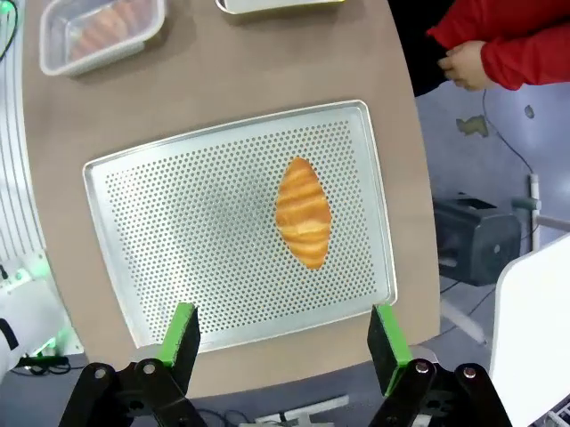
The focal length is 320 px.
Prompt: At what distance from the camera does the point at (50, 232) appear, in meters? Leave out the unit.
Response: 0.403

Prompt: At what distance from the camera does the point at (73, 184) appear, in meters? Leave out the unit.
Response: 0.398

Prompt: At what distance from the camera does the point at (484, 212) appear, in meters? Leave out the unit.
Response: 1.047

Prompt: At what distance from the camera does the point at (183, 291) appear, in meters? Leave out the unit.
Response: 0.438

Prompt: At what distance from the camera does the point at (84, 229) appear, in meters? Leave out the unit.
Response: 0.410

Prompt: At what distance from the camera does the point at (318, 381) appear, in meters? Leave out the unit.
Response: 1.508

